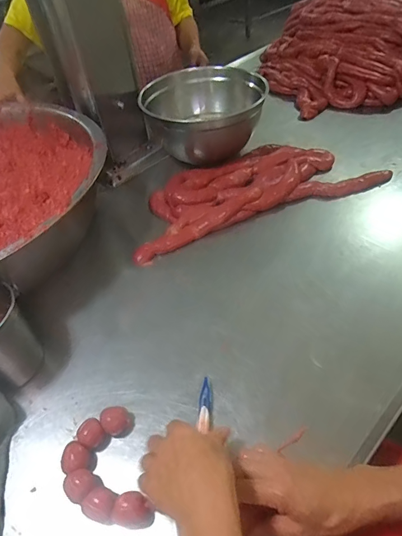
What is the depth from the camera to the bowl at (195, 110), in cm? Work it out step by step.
Opposite edges: (137, 99), (265, 99)
Actual span parallel to the image plane ≈ 32.4 cm
Apparent span = 265 - 137 = 128 px
Focal length ≈ 370 px
Distance from the camera = focal length · actual span / apparent span = 370 · 32.4 / 128 = 93.7 cm
